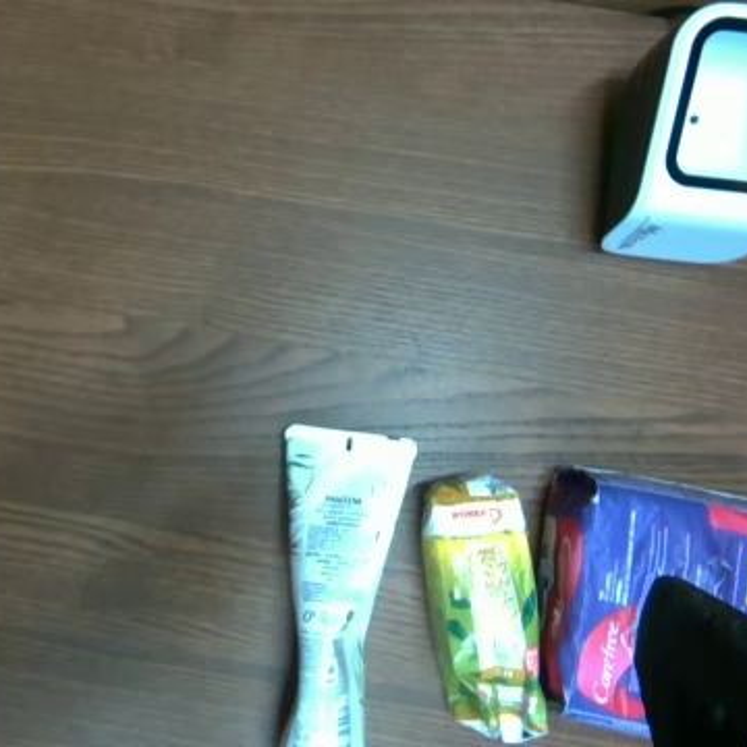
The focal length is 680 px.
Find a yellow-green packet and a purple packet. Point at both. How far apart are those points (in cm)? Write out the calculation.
Yellow-green packet: pixel (476, 548), depth ~ 36.5 cm
Purple packet: pixel (638, 530), depth ~ 35.1 cm
Gap in the image plane ~ 8.2 cm
Depth gap = 36.5 - 35.1 = 1.4 cm
Total distance = sqrt(gap in the image plane**2 + depth gap**2) = sqrt(8.2**2 + 1.4**2) = 8.3 cm
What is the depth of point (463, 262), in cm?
42.4
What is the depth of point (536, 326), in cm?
42.0
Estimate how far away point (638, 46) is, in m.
0.437
